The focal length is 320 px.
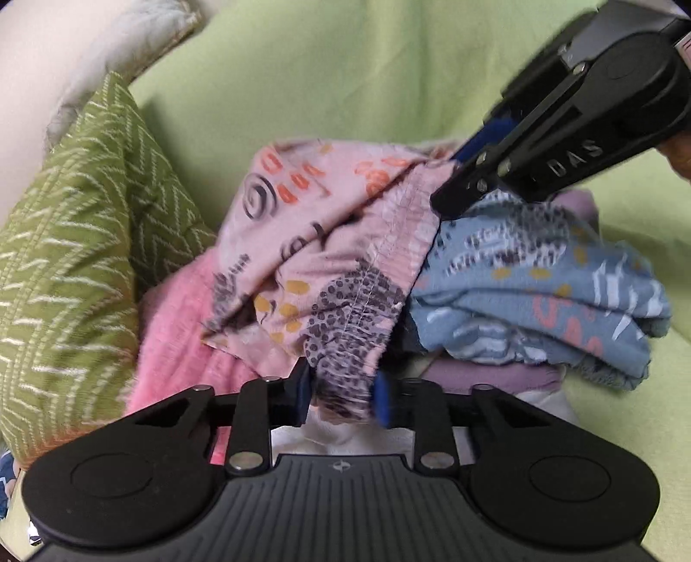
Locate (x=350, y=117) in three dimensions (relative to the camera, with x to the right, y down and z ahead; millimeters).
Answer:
(9, -249, 420)

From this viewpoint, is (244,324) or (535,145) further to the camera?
(244,324)

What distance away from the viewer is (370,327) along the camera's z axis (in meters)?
0.157

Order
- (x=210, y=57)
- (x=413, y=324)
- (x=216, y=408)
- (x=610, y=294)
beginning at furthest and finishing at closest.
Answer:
(x=210, y=57) > (x=413, y=324) > (x=610, y=294) > (x=216, y=408)

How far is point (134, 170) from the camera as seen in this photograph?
35.4 cm

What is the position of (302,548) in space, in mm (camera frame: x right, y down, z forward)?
(-6, 39, 38)

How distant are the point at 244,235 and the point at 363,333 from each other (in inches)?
4.46

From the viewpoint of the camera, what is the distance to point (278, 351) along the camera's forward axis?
19.1cm

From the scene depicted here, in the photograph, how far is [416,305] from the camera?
0.157 meters

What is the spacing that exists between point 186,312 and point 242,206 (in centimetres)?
9.1

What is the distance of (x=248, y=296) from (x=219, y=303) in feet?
0.091

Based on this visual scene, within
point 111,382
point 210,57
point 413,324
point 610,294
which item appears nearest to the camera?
point 610,294

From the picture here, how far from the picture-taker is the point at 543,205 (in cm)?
14.5

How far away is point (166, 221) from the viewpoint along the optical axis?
39.9 cm

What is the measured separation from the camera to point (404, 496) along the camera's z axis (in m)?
0.051

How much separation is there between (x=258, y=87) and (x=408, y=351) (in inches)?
16.48

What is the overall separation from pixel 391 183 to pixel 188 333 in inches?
6.70

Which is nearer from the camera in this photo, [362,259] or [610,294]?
[610,294]

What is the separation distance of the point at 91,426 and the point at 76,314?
0.284 feet

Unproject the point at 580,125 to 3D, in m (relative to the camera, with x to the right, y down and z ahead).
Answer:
(0.074, -0.052, 0.072)

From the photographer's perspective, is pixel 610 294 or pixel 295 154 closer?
pixel 610 294

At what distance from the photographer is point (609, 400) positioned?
13.9 cm

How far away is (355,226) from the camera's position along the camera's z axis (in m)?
0.177
